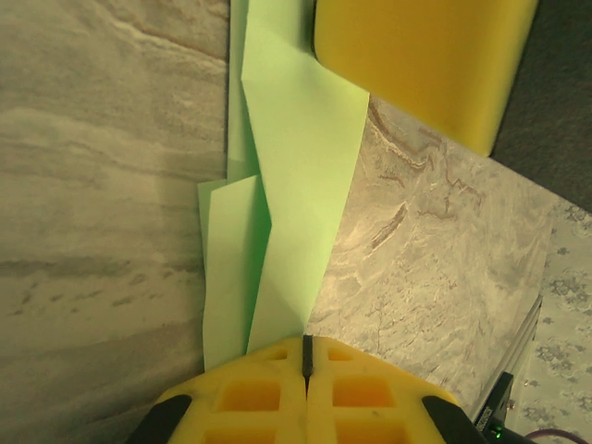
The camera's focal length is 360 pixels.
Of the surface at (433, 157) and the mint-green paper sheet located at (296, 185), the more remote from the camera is the surface at (433, 157).
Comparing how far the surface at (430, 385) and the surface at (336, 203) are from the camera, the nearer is the surface at (430, 385).
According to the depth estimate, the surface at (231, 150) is 69 millimeters from the camera.
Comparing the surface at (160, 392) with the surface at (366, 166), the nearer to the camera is the surface at (160, 392).
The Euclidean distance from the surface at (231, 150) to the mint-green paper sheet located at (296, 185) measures 18 millimeters.
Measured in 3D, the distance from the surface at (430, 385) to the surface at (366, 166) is 62 millimeters.
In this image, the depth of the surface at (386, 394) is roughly 67 millimeters.
